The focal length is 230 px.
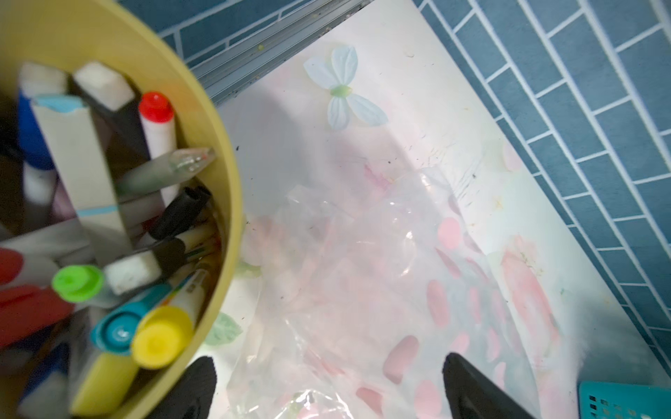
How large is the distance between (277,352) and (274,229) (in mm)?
102

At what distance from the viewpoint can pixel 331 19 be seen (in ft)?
1.05

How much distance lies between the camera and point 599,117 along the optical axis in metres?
0.32

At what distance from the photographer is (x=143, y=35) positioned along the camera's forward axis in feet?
0.23

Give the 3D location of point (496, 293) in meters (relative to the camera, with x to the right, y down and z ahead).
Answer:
(0.235, 0.091, 0.328)

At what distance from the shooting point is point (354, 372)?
0.746 feet

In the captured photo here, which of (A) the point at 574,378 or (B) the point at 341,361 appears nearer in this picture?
(B) the point at 341,361

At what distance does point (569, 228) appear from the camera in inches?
17.33

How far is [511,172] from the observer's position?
0.39 metres

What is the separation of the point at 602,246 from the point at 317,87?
56.4cm

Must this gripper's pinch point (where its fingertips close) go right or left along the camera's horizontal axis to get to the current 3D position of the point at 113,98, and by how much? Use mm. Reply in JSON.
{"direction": "left", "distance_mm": 79}

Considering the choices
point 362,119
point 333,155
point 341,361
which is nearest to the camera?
point 341,361

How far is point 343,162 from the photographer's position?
267mm

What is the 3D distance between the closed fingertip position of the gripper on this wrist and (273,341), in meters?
0.13

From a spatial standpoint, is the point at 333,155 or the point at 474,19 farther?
the point at 474,19

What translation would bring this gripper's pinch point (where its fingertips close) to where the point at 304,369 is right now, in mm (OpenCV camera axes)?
(-22, 72, 117)

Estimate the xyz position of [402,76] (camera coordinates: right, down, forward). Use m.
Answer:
(0.103, -0.194, 0.328)

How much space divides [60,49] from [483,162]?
44.1 centimetres

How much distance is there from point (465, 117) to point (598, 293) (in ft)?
1.34

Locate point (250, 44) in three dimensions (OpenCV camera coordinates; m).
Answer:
(-0.094, -0.204, 0.284)

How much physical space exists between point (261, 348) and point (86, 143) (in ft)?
0.58

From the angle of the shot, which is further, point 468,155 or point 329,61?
point 468,155

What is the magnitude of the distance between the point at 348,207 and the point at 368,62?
190mm

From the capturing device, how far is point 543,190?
42.9 centimetres

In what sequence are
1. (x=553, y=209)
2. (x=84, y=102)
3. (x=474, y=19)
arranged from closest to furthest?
1. (x=84, y=102)
2. (x=474, y=19)
3. (x=553, y=209)

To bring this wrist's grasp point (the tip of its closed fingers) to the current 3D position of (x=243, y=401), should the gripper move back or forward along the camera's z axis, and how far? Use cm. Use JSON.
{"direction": "forward", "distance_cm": 9.5}

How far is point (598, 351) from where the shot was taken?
408 millimetres
